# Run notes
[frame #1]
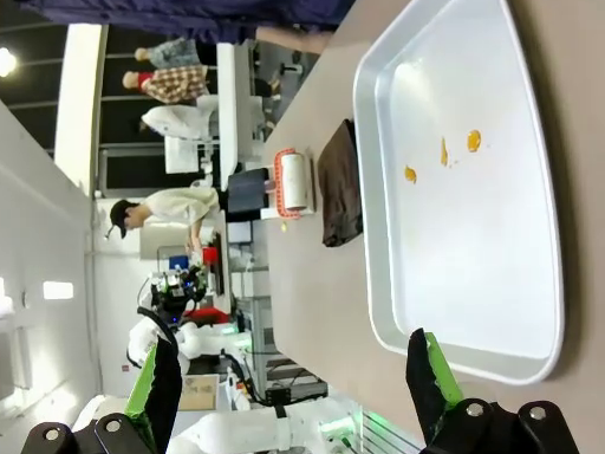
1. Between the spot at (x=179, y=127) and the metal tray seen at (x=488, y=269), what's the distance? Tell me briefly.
It's about 15.2 ft.
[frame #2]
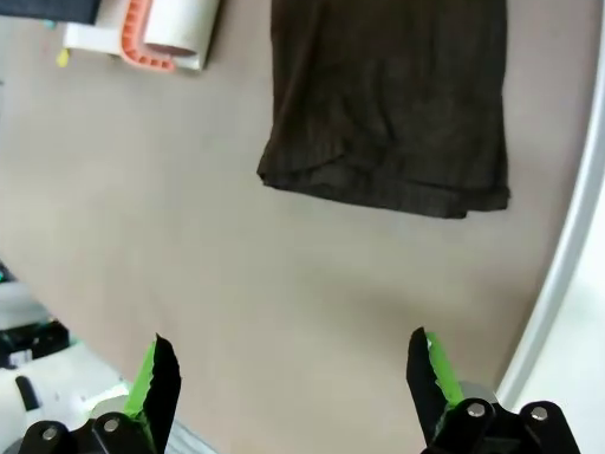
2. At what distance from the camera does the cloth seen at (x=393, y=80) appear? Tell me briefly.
Its depth is about 0.8 ft.
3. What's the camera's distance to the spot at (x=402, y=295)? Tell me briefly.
Approximately 0.9 ft.
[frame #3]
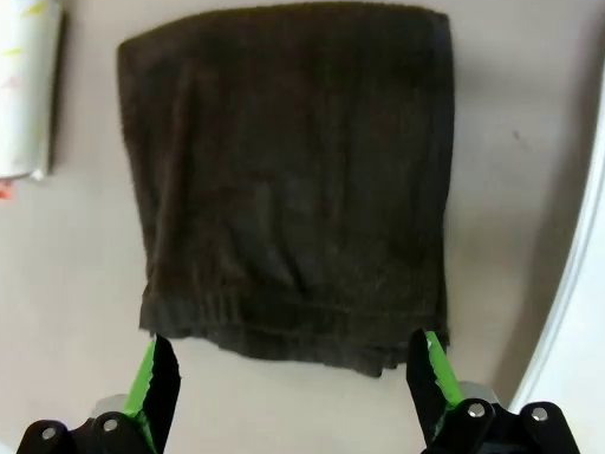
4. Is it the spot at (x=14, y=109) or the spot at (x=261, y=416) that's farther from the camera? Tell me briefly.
It would be the spot at (x=261, y=416).
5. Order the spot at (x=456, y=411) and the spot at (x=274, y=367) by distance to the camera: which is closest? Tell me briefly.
Closer: the spot at (x=456, y=411)
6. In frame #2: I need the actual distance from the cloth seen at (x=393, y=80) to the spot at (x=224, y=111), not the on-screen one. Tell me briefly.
Approximately 0.5 ft.
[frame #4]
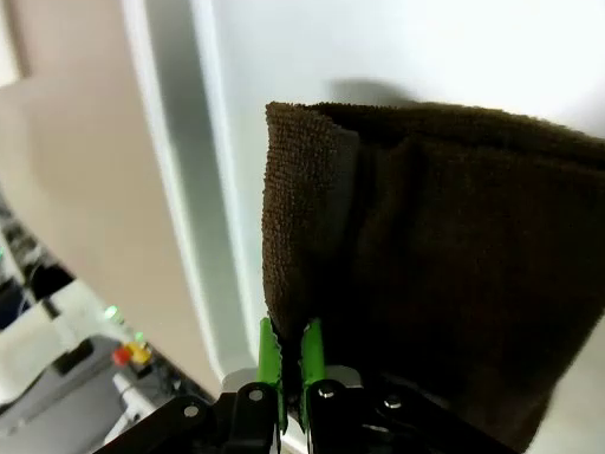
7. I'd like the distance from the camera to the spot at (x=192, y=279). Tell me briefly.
That's 0.8 ft.
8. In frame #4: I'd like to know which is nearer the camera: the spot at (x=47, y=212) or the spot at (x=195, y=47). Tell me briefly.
Should be the spot at (x=195, y=47).
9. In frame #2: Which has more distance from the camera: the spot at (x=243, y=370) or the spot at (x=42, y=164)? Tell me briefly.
The spot at (x=42, y=164) is the farther one.
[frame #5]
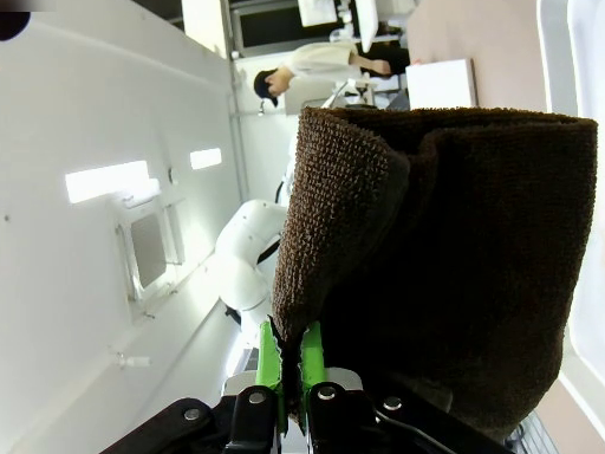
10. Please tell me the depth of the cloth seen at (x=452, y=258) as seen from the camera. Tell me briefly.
I'd estimate 0.4 ft.
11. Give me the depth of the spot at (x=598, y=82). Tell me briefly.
About 0.9 ft.
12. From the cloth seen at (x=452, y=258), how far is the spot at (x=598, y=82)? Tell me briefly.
Around 0.9 ft, point to point.
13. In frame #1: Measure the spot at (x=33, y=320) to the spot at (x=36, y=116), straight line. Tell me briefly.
About 9.7 ft.
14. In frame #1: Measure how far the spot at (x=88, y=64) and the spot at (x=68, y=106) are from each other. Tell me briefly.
approx 2.3 ft
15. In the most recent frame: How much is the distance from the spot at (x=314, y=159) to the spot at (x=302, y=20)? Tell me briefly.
Around 17.1 ft.
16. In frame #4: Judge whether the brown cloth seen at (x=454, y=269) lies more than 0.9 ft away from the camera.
No
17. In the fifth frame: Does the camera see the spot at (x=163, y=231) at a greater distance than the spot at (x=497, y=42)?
Yes
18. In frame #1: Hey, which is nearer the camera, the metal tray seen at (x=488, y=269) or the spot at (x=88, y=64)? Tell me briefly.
The metal tray seen at (x=488, y=269) is closer to the camera.
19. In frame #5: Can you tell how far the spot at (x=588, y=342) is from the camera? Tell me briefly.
The depth is 1.1 ft.
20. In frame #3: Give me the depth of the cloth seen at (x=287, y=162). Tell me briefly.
It's roughly 0.6 ft from the lens.
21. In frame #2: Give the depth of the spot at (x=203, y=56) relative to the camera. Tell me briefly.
1.1 ft, roughly.
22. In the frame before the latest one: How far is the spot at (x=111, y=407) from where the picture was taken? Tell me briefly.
Roughly 10.8 ft from the viewpoint.
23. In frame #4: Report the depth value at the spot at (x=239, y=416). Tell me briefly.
0.3 ft, roughly.
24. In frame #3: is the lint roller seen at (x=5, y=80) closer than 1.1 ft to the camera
Yes
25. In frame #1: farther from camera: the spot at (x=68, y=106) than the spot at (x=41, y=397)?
Yes
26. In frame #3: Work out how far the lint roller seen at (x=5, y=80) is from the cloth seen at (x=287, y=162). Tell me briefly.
About 0.5 ft, straight-line.
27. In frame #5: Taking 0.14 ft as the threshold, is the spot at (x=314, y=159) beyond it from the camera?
Yes
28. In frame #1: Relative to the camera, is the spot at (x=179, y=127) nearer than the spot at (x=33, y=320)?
No
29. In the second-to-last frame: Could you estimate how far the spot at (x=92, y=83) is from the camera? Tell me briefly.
0.9 ft.
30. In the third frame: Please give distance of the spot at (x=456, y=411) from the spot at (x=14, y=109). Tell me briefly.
Roughly 0.8 ft.
